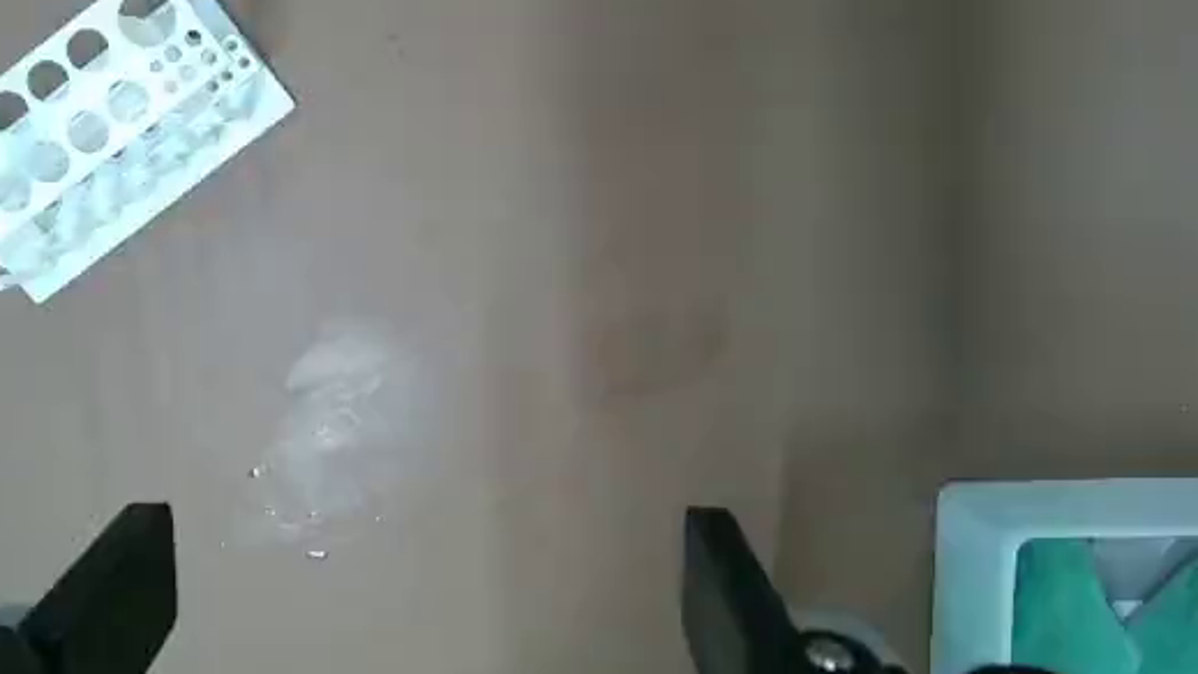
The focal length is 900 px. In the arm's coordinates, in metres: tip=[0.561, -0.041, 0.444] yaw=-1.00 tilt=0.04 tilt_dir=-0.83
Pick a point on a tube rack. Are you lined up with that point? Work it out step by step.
Tube rack: pixel (63, 132)
Spot straight below the gripper: (457, 227)
Gap right in the image ~ -0.214 m
Gap up in the image ~ 0.066 m
Image right, in the arm's axes = (cos(yaw), sin(yaw)) = (cos(-1.00), sin(-1.00)) = (0.540, -0.841)
Image up, in the arm's axes = (-sin(yaw), cos(yaw)) = (0.841, 0.540)
Move = gap right * image right + gap up * image up = -0.214 * (0.540, -0.841) + 0.066 * (0.841, 0.540) = (-0.060, 0.216) m
Goal = tip + move = (0.561, -0.041) + (-0.060, 0.216) = (0.501, 0.175) m
Length of the move = sqrt((-0.060)**2 + 0.216**2) = 0.224 m
Lined up (within 0.02 m)? 0.224 >= 0.02, so no
